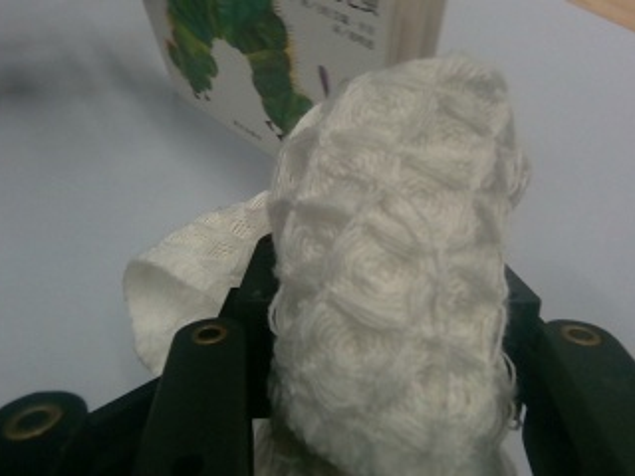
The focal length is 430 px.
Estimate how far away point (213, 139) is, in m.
0.28
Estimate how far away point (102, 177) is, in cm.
26.7
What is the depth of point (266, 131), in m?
0.26
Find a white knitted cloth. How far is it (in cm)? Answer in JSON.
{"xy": [401, 177], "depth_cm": 7.3}
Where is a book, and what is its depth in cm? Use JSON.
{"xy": [260, 54], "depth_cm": 21.4}
